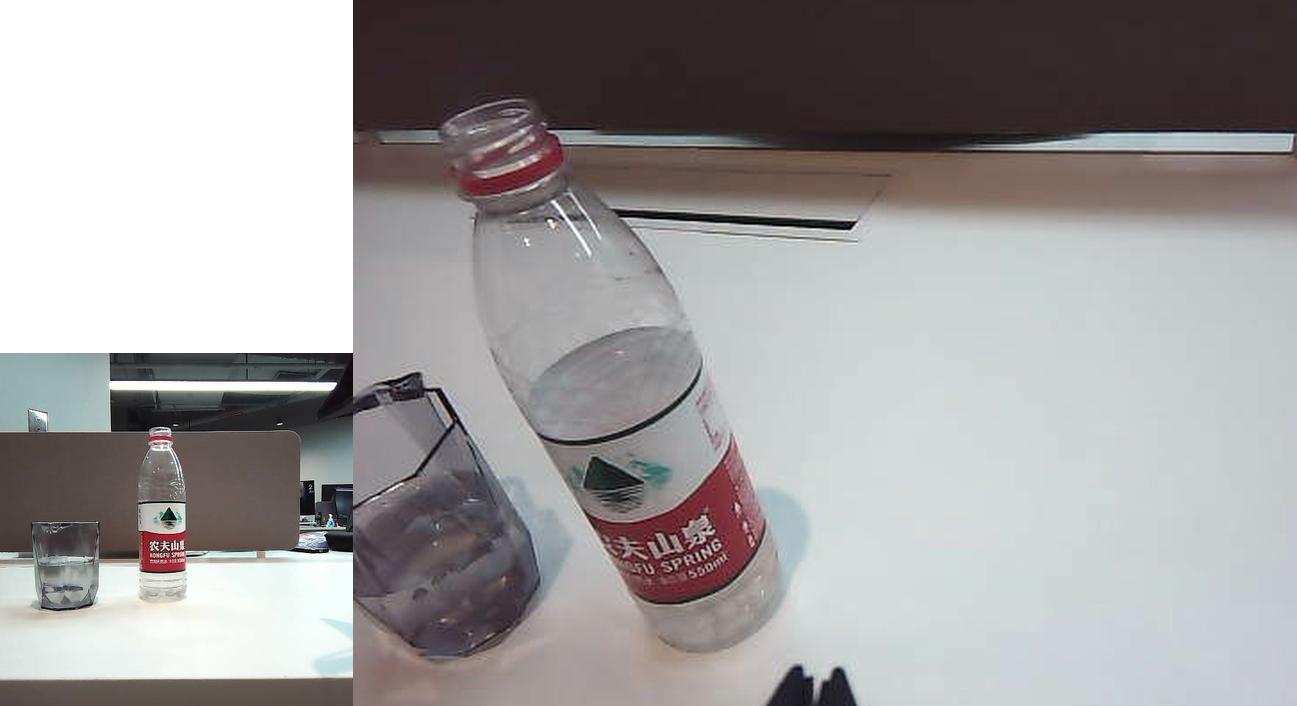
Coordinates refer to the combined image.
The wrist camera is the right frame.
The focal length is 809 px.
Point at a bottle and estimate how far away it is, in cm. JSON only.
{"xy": [628, 410], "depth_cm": 26.7}
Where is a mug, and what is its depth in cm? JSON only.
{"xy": [424, 534], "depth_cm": 32.4}
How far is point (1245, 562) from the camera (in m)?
0.342
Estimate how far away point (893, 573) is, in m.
0.366
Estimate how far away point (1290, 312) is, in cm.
46.5
